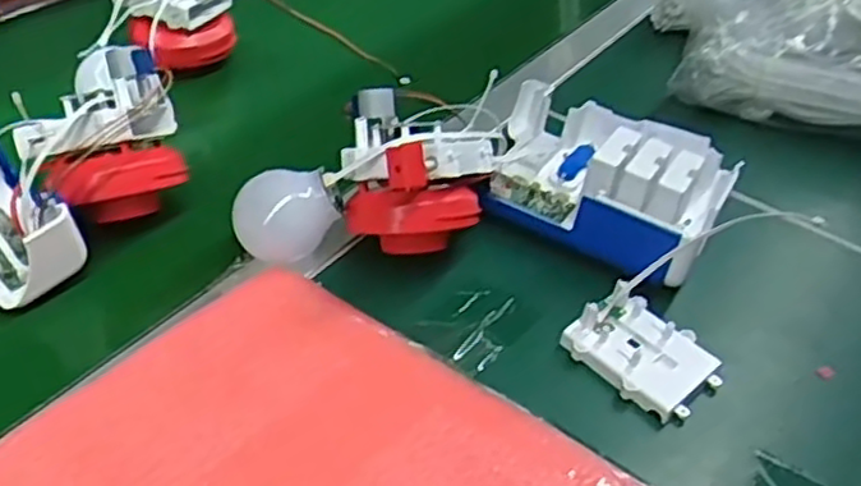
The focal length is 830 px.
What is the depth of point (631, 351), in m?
0.499
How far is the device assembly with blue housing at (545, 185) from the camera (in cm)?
57.6
